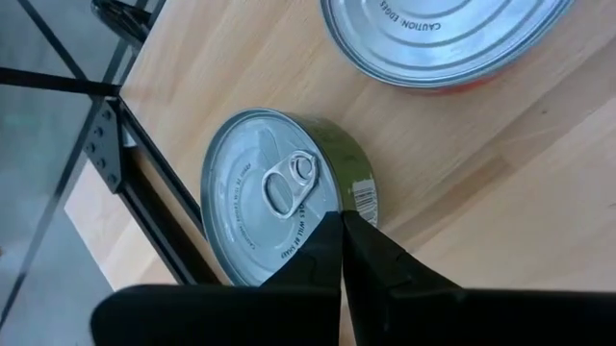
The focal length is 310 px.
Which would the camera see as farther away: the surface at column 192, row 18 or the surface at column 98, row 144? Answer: the surface at column 98, row 144
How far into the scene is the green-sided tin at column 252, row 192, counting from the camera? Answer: about 5.7 inches
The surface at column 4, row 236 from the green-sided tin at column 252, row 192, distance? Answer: about 127.6 inches
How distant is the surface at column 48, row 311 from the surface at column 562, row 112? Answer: about 119.0 inches
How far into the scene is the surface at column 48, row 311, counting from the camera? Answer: about 86.4 inches
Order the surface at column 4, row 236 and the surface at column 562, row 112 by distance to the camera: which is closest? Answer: the surface at column 562, row 112
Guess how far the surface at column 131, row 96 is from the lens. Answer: about 8.8 inches
